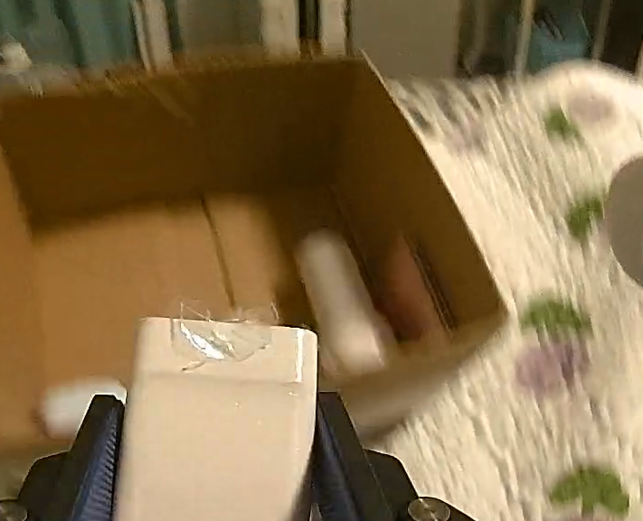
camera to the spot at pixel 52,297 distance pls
29.8 cm
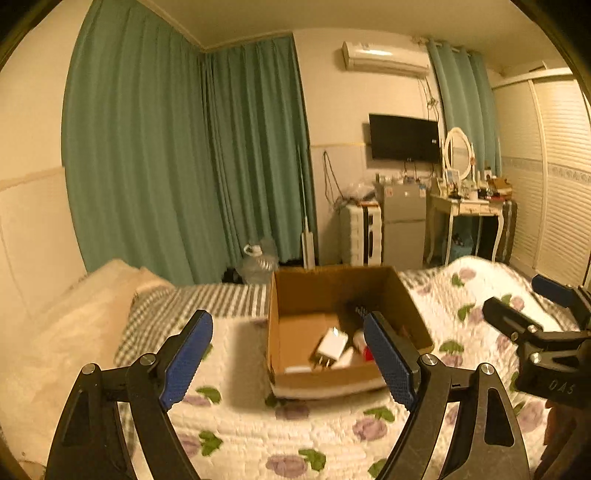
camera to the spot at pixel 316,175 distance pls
197.3 cm
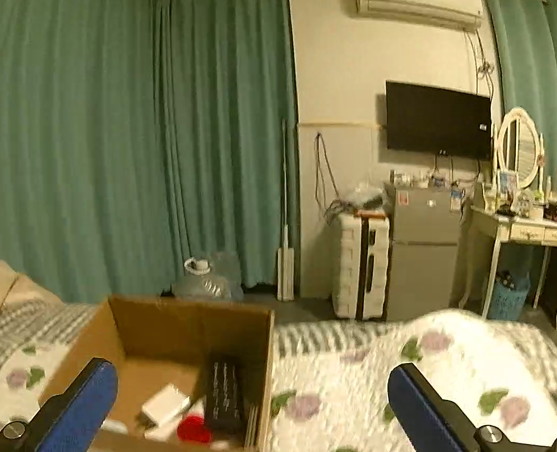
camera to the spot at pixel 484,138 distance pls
172.4 cm
